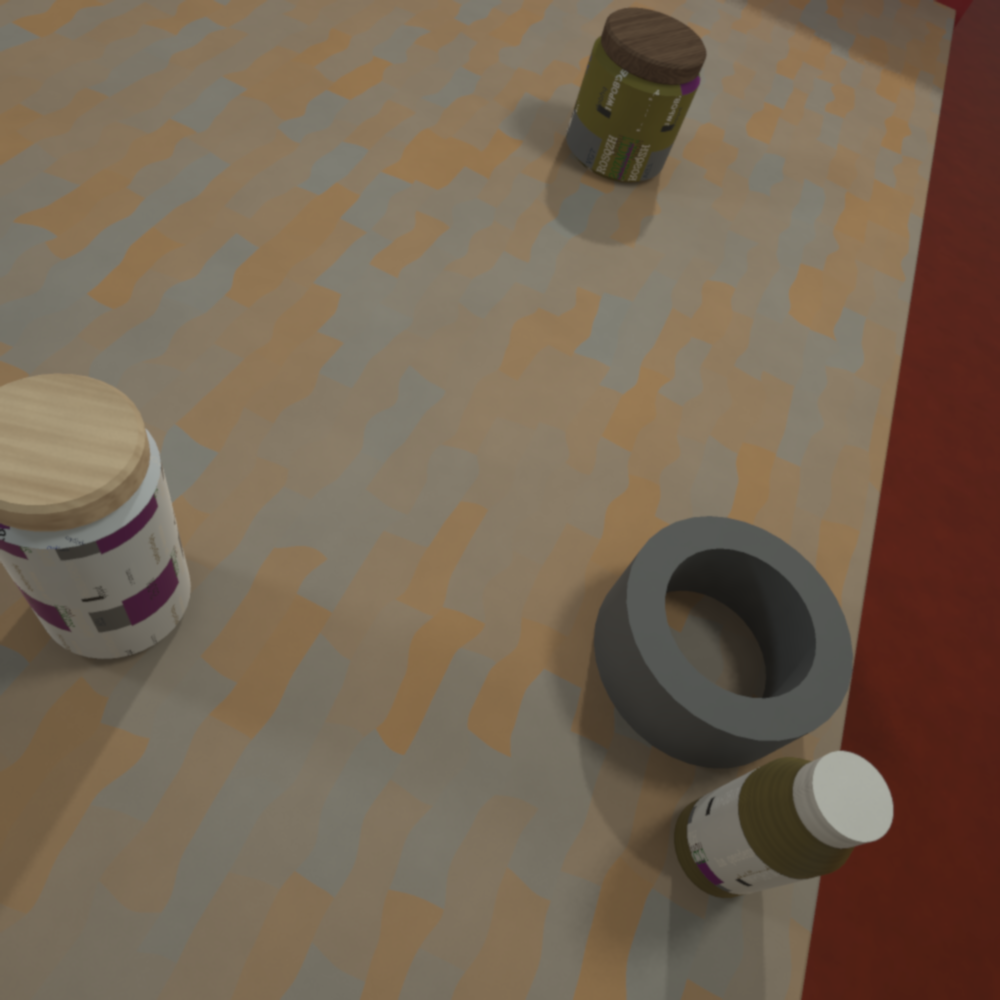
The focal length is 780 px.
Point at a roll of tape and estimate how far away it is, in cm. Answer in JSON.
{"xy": [774, 616], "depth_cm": 40.1}
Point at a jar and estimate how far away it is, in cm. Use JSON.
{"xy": [88, 516], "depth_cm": 25.2}
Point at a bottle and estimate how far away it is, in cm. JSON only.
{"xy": [782, 824], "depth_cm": 28.0}
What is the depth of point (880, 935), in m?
1.04
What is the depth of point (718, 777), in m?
0.37
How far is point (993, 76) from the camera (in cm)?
267.7
